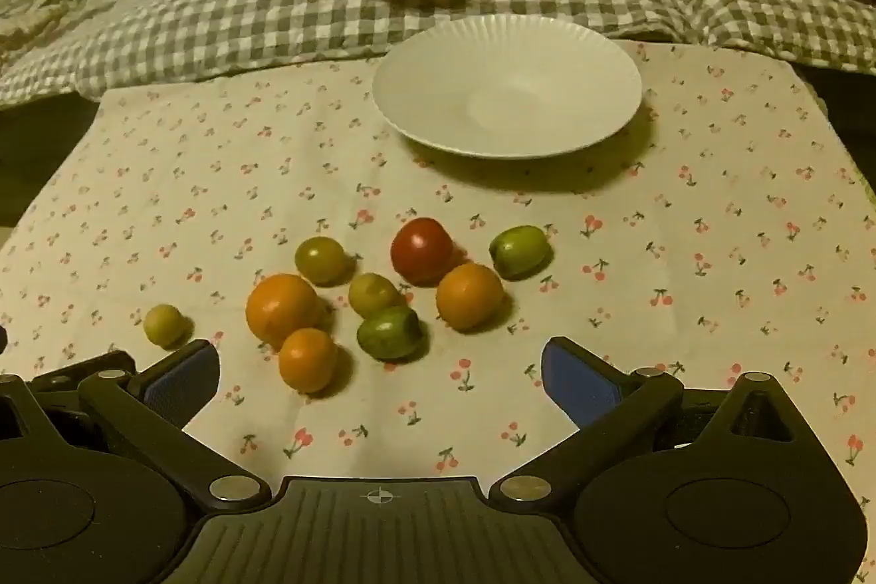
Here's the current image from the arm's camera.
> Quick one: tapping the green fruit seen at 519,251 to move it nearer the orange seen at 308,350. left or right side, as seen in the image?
Right.
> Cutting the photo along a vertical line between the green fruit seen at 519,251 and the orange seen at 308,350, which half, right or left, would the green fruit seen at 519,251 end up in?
Right.
